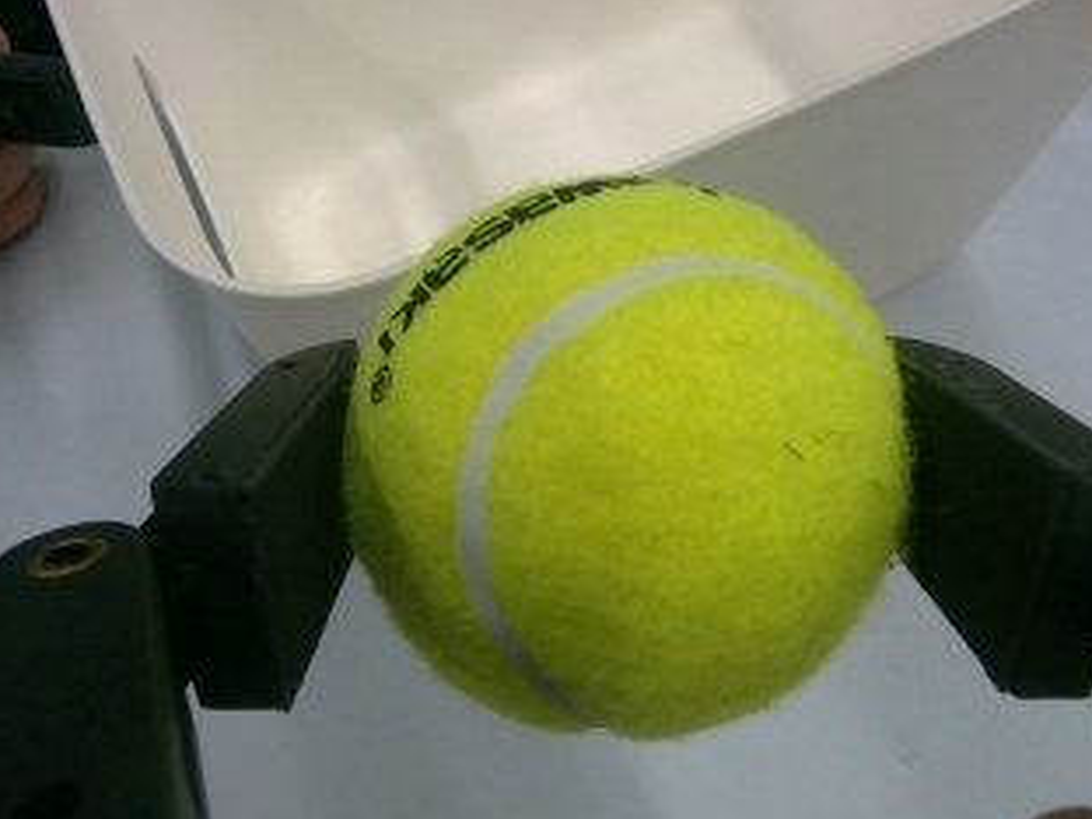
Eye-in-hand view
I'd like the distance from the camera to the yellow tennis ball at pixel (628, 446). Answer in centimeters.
Roughly 7.1 centimeters.

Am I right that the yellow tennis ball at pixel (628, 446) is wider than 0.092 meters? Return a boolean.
false

